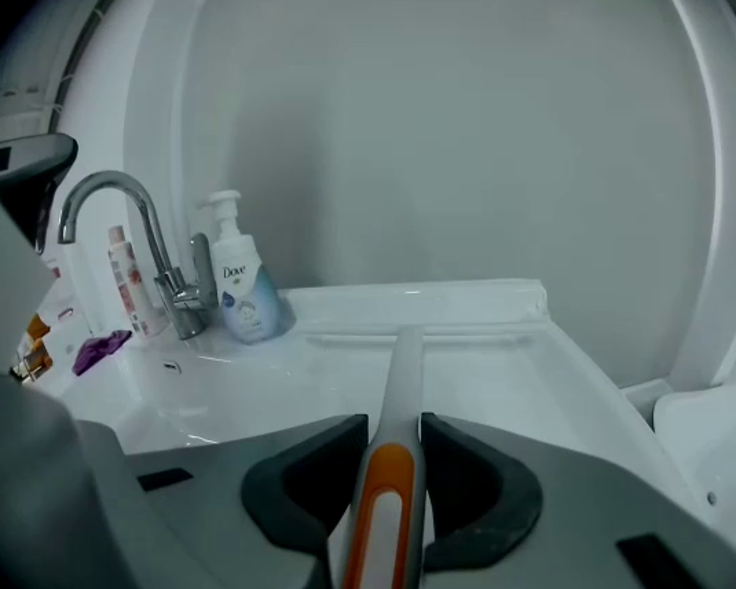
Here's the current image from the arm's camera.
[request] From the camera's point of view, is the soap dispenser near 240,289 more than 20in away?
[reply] no
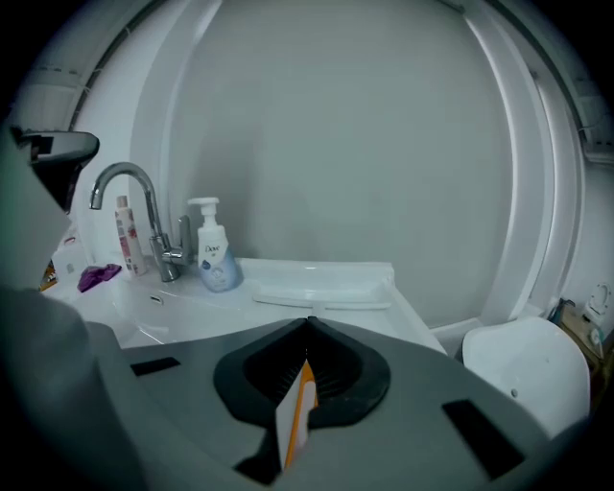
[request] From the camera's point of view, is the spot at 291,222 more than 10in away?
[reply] yes
